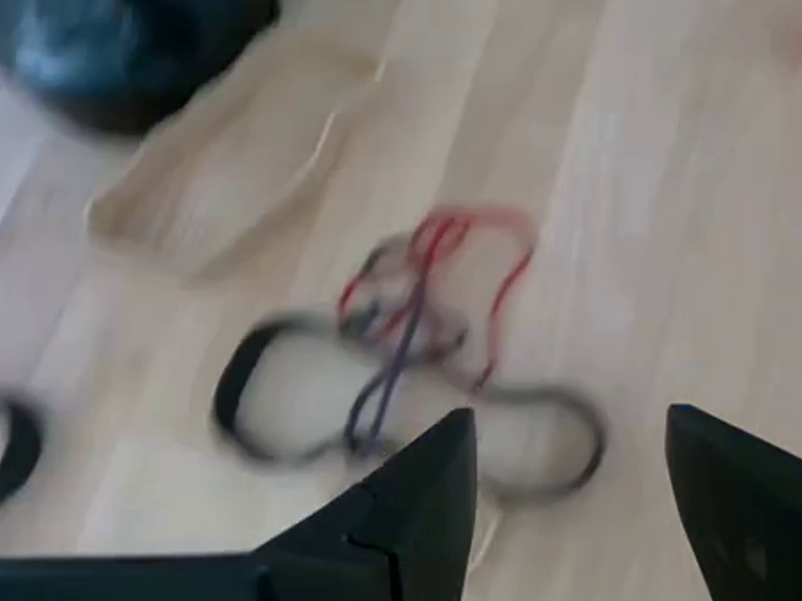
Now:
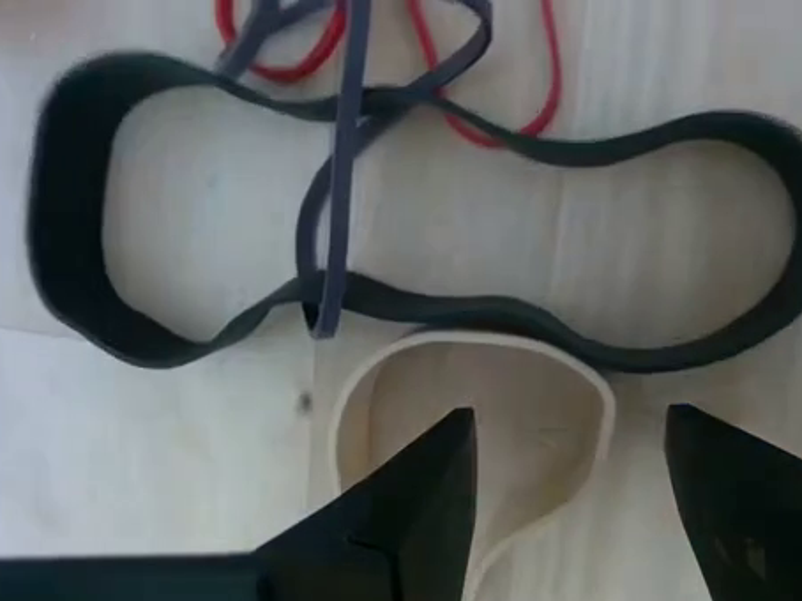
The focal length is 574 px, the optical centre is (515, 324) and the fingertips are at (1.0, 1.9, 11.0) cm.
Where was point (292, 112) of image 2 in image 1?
[366, 357]
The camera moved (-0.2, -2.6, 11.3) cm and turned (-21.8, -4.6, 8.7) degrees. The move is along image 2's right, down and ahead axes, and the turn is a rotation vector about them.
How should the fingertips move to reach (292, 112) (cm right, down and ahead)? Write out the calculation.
In image 1: (366, 357)
Lens distortion: small
With the camera's turn undone = (366, 357) rotated by (21.8, 4.6, -8.7) degrees = (399, 154)
Disparity in x = 399 - 292 = 107 px
Pixels from centre = 399 - 515 = -116 px
Depth = (focal length * move right - pixels from centre * move ahead) / disparity = (574 * (-0.2) - (-116) * 11.3) / 107 = (-114.8 - (-1310.8)) / 107 = 1196 / 107 = 11.2 cm
Right of the camera = (x - centre x) * depth / focal length = (292 - 515) * 11.2 / 574 = -4.4 cm
Down from the camera = (y - centre y) * depth / focal length = (112 - 324) * 11.2 / 574 = -4.1 cm
From the fingertips = (right, down, depth) - fingertips = (-4.4, -4.1, 11.2) - (1.0, 1.9, 11.0) = (-5.4, -6.0, 0.2) cm
Between the fingers? no
